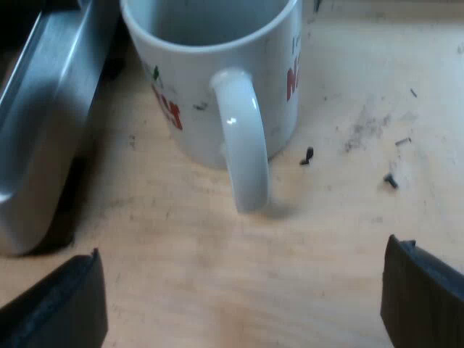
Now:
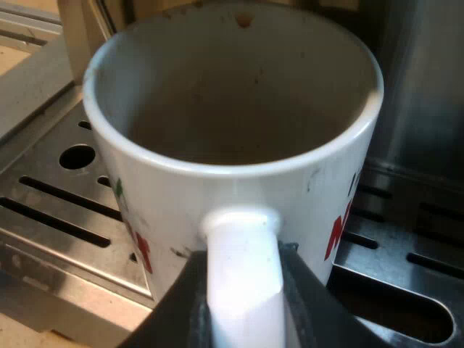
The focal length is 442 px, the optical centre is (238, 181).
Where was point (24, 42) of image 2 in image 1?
out of view
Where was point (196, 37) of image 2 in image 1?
out of view
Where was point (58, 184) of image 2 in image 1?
out of view
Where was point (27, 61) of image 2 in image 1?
out of view
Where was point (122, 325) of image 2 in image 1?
out of view
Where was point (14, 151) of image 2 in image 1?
out of view
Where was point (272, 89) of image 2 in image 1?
out of view
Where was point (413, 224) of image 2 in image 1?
out of view
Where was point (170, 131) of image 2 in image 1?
out of view
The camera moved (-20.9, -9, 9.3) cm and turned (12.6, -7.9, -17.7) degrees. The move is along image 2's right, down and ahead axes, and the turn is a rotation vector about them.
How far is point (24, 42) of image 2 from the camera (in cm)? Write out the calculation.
Match in image 1: out of view, so can't triangulate
Estimated depth: about 40.7 cm
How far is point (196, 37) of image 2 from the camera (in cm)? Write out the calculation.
Match in image 1: out of view, so can't triangulate
Estimated depth: about 16.2 cm
